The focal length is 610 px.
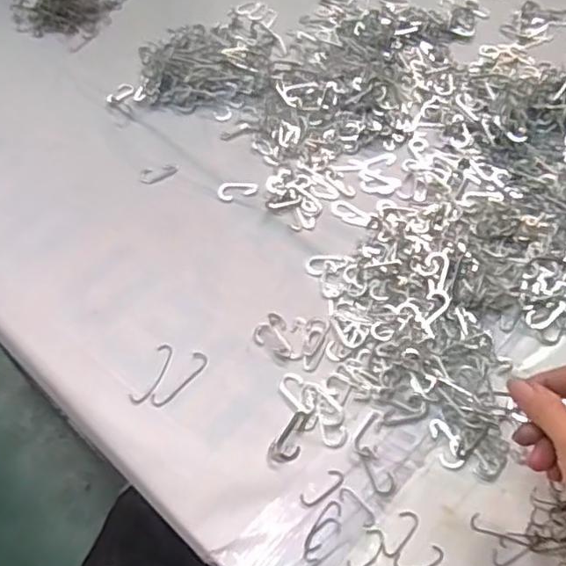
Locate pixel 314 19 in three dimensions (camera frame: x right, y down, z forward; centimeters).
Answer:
(3.8, -31.8, 73.7)

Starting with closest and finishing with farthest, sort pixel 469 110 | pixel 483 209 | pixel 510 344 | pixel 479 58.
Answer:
1. pixel 510 344
2. pixel 483 209
3. pixel 469 110
4. pixel 479 58

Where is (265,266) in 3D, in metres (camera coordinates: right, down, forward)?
(-0.015, -0.014, 0.530)

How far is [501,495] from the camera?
0.425m

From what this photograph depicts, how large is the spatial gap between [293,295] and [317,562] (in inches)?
8.10

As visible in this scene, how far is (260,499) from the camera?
0.422 m

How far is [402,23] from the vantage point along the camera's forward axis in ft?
2.314

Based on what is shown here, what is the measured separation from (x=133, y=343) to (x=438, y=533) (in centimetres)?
26.4

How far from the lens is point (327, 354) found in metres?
0.482

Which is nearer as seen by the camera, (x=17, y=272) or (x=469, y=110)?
(x=17, y=272)

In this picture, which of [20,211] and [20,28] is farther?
[20,28]

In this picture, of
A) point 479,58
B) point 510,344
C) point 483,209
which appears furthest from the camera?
point 479,58

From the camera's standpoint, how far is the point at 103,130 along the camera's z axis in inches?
24.46

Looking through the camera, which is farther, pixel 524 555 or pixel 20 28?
pixel 20 28

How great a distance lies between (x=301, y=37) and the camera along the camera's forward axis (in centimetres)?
71.2

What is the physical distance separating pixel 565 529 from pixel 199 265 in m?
0.340

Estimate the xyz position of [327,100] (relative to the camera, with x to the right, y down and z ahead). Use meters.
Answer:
(0.045, -0.187, 0.627)

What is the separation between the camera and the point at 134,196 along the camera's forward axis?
0.576 metres

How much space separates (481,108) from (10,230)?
47.0cm

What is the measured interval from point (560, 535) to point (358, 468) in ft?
0.454

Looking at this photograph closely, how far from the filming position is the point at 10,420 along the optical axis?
1306 millimetres

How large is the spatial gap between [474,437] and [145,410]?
0.241m

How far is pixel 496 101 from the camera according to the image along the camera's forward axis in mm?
613
